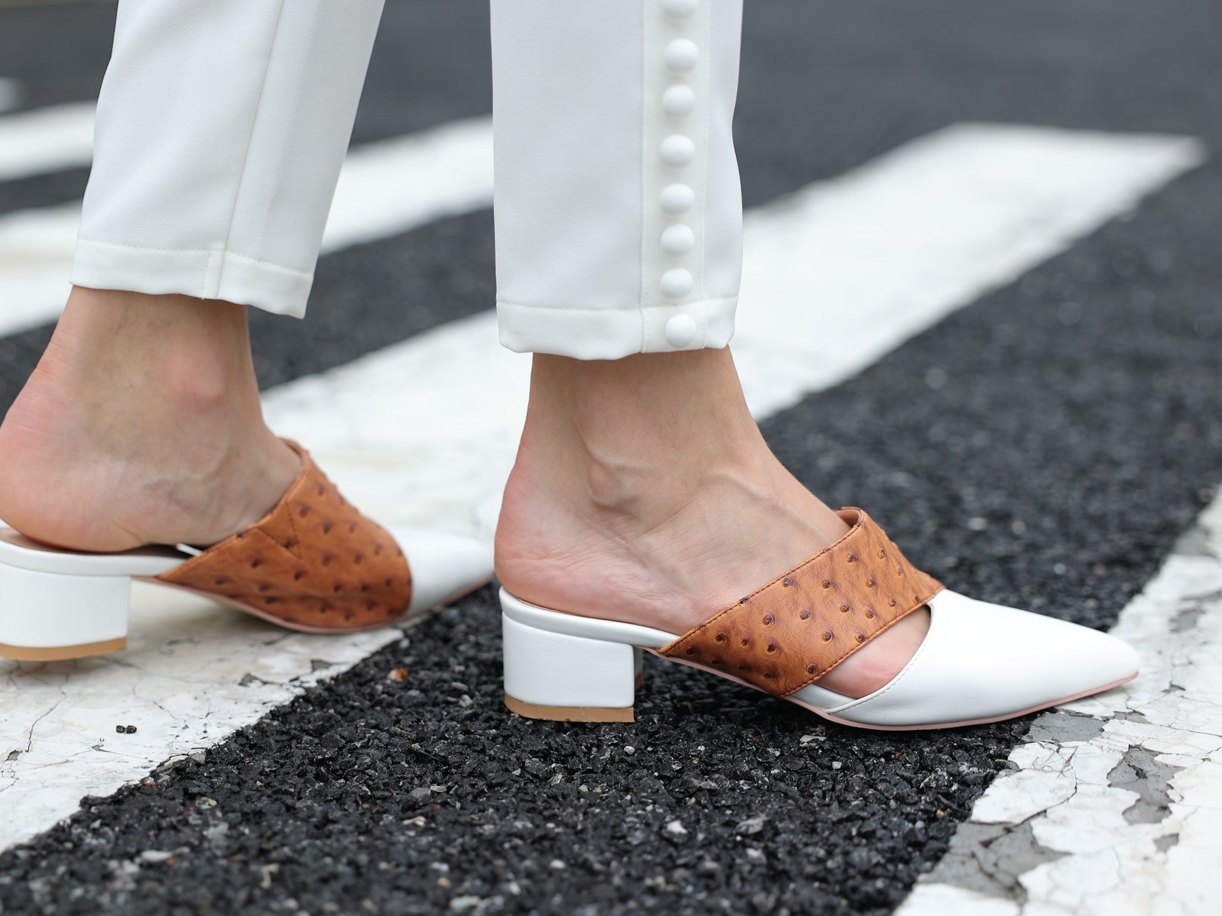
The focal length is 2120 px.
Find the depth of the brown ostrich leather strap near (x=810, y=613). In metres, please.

0.874

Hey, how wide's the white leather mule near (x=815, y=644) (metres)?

0.086

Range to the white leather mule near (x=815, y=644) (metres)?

0.872

